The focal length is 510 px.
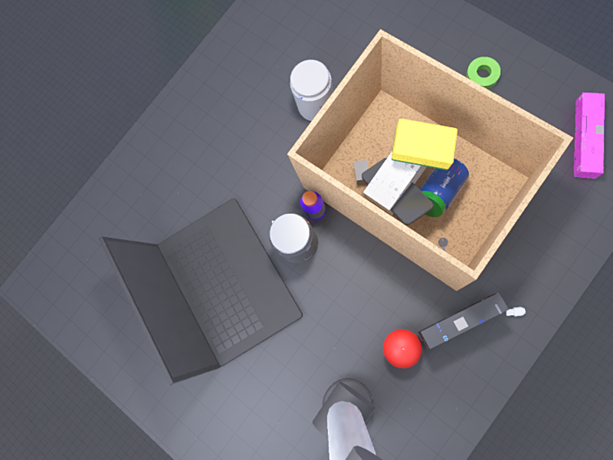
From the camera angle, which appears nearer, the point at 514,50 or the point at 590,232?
the point at 590,232

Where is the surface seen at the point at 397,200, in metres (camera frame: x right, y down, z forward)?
(0.180, -0.058, 1.005)

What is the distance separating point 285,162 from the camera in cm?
117.4

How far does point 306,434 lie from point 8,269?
5.196 ft

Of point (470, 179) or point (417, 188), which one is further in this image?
point (470, 179)

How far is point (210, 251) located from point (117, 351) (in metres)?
0.304

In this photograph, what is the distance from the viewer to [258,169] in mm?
1179

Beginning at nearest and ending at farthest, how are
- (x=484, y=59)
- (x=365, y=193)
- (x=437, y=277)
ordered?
(x=365, y=193), (x=437, y=277), (x=484, y=59)

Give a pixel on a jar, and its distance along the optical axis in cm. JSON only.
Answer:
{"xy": [444, 186], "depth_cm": 101.8}

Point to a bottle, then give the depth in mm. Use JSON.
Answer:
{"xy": [313, 205], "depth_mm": 1048}

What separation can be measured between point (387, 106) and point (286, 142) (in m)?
0.246

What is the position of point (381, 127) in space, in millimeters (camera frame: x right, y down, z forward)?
(170, -233, 1156)

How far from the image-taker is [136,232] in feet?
3.899

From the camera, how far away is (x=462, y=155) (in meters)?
1.117

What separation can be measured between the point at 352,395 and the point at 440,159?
1.473ft

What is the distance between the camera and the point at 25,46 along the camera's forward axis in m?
2.257

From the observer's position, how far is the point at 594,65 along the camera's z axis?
188.9 cm

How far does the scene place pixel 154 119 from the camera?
1.243 metres

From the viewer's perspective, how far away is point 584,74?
112.0cm
